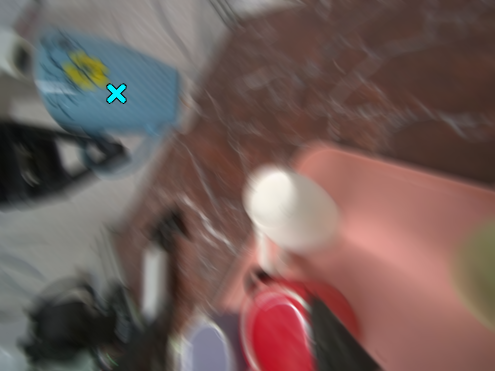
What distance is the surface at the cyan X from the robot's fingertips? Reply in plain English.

About 18.2 centimetres.

